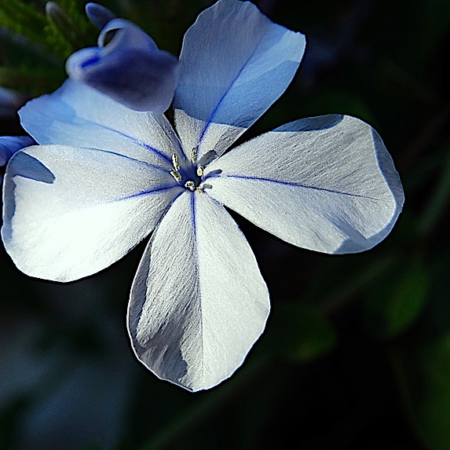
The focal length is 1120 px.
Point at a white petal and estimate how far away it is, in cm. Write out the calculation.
Location: (197, 295)
Edge pixels: (191, 389), (202, 193)
Size in the image = √((202 - 191)² + (389 - 193)²) = 196 px
Real size ≈ 1.3 cm
Depth = focal length × real size / size in the image = 1120 × 1.3 / 196 = 7.4 cm
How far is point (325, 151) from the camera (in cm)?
7.4
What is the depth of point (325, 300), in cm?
11.1
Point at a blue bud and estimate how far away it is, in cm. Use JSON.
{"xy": [127, 67], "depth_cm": 6.9}
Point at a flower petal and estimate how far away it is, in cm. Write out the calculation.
Location: (314, 184)
Edge pixels: (206, 171), (402, 195)
Size in the image = √((402 - 206)² + (195 - 171)²) = 197 px
Real size ≈ 1.3 cm
Depth = focal length × real size / size in the image = 1120 × 1.3 / 197 = 7.4 cm
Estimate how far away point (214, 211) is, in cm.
7.7
